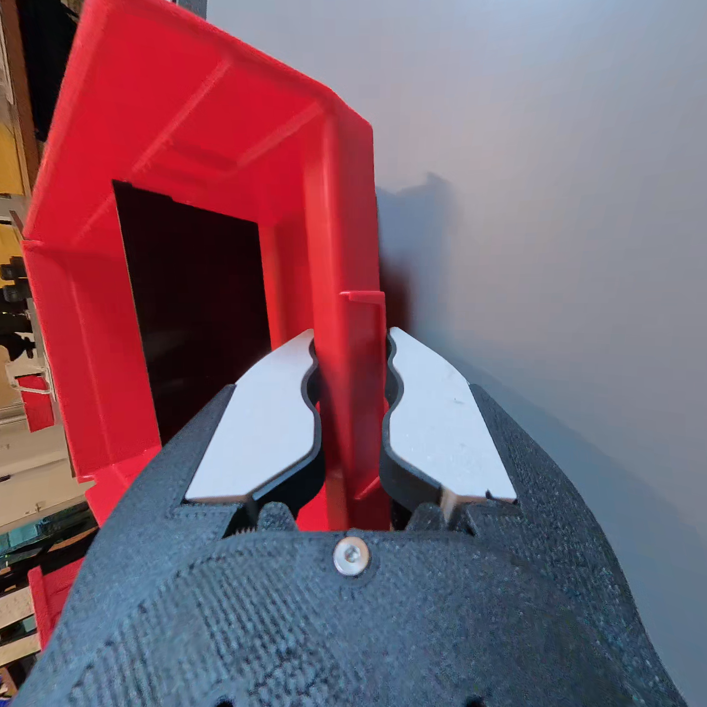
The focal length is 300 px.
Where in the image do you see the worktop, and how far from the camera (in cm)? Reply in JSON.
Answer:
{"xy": [555, 191], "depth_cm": 10.0}

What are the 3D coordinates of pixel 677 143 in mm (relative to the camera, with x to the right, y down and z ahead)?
(89, -58, 81)

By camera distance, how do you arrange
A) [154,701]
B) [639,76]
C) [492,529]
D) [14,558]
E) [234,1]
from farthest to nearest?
[14,558], [234,1], [639,76], [492,529], [154,701]

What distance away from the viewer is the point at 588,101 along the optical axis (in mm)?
91

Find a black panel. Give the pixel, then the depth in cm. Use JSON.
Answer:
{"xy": [195, 313], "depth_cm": 15.5}

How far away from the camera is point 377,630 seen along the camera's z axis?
4.2 centimetres

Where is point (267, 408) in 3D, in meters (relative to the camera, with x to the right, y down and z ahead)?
(-0.025, 0.016, 0.085)

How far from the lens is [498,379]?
121mm

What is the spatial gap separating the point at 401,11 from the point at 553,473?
7.07 inches

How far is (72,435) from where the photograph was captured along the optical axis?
10.26 inches

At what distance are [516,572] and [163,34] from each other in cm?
13.8

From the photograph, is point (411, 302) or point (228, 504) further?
point (411, 302)

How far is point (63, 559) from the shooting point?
7.595ft

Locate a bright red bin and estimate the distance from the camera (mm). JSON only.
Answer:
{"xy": [191, 153], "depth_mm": 116}

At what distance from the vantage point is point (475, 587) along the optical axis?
0.152 feet

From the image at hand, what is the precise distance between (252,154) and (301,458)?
116mm

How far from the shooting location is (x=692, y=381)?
0.09 metres

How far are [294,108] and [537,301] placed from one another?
4.14 inches

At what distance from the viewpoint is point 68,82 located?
0.09 metres

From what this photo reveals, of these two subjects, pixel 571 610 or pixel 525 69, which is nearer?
pixel 571 610
